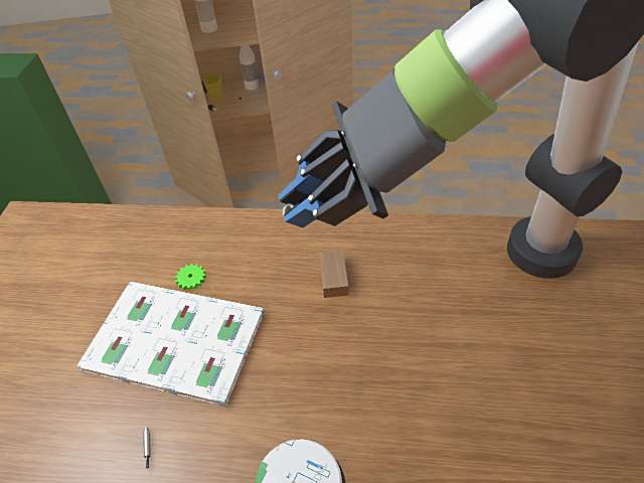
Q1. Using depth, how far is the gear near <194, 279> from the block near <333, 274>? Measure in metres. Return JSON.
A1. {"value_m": 0.215}

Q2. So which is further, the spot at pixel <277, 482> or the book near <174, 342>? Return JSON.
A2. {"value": "book near <174, 342>"}

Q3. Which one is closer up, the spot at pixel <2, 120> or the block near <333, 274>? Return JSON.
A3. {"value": "block near <333, 274>"}

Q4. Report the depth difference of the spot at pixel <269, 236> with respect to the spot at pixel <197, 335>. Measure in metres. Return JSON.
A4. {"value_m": 0.134}

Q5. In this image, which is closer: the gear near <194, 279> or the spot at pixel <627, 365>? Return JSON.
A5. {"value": "spot at pixel <627, 365>"}

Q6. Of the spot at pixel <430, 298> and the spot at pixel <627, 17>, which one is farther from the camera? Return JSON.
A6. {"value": "spot at pixel <430, 298>"}

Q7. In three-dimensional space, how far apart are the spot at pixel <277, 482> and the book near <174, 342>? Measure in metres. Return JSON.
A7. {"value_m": 0.300}

